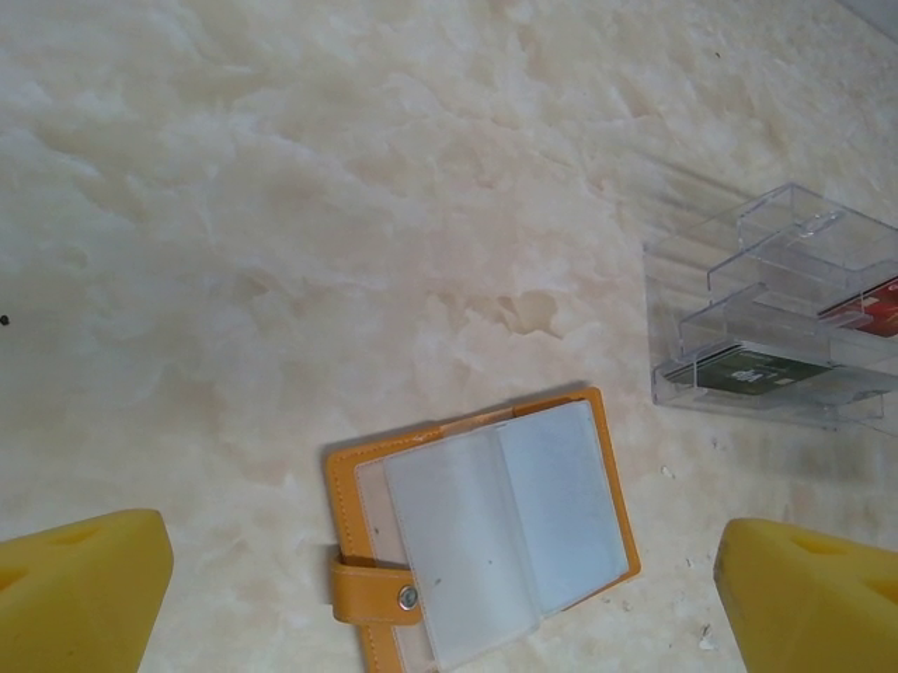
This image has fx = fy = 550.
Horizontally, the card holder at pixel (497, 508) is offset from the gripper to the right.
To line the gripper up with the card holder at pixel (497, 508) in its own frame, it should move 2.5 cm to the right and 11.4 cm down.
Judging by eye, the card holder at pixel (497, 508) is 26.1 cm from the camera.
